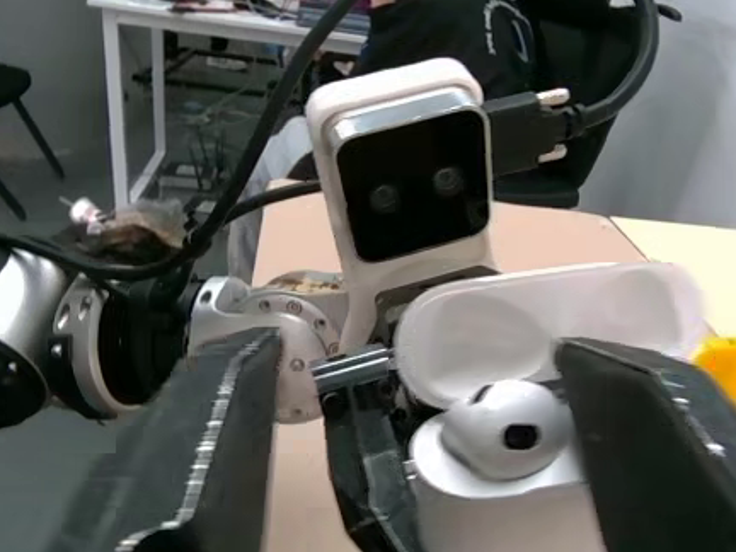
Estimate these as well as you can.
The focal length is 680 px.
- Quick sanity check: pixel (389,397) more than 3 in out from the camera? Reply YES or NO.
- YES
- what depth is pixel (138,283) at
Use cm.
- Estimated at 28.3 cm.
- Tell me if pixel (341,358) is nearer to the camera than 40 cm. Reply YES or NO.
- YES
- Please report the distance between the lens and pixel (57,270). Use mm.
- I'd say 295 mm.
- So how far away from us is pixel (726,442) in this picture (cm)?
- Around 6.5 cm.
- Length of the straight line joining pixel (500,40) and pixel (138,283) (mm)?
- About 1014 mm apart.
